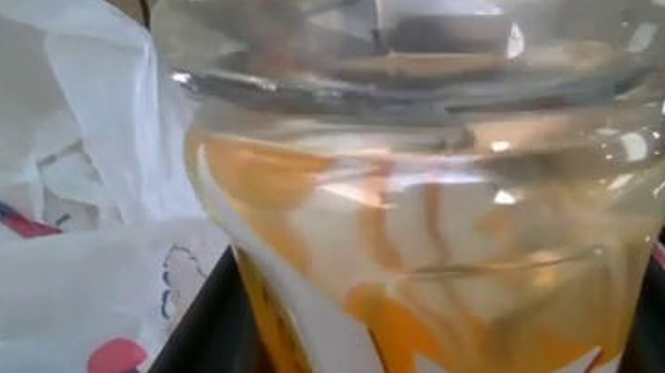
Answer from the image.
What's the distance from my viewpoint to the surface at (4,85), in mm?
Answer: 366
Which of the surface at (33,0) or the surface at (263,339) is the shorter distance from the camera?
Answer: surface at (263,339)
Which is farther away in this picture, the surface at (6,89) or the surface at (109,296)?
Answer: surface at (6,89)
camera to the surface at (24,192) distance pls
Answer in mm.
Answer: 332
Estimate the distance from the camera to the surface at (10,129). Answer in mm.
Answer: 353
